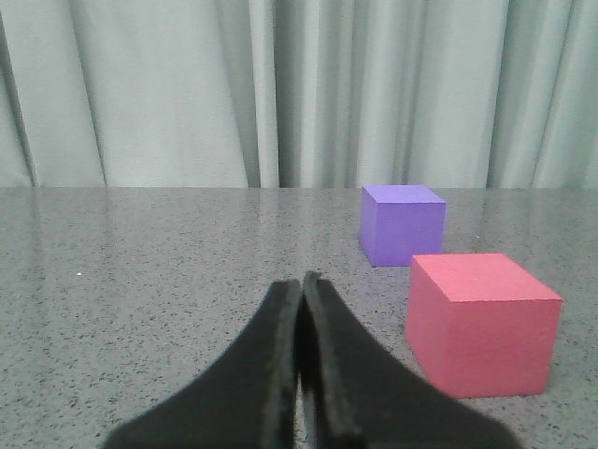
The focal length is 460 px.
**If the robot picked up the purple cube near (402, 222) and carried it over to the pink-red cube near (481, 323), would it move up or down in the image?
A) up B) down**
B

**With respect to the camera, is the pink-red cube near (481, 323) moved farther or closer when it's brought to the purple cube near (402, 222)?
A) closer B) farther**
B

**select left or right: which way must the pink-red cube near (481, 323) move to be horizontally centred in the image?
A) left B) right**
A

